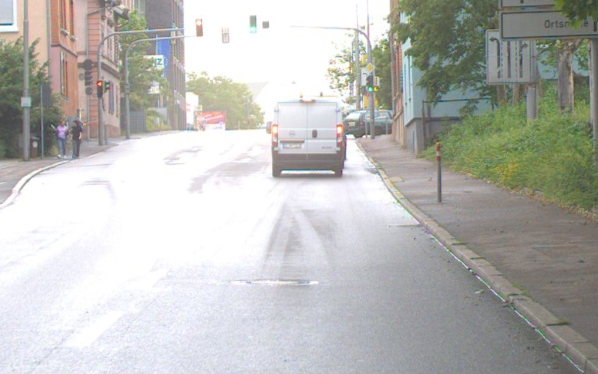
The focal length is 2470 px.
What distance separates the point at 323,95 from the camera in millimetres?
69867

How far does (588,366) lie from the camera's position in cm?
1562

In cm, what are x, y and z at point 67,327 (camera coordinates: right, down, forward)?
(-171, 103, 1830)

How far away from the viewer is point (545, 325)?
18.8 meters

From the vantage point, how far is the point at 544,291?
21205 millimetres

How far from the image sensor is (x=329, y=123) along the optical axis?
6989 centimetres

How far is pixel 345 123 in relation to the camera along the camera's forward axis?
69.9m

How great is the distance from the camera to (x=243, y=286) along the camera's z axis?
22830mm

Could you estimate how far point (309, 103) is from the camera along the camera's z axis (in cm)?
6984

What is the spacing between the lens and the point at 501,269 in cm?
2471
